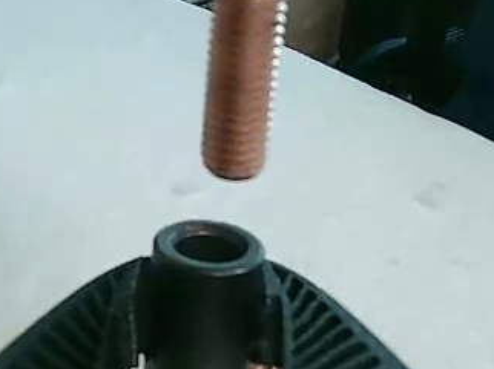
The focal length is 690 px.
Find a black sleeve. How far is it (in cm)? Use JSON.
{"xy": [201, 331], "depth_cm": 12.3}
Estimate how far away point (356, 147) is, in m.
0.437
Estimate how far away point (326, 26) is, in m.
1.426
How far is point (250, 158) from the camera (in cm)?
9.9
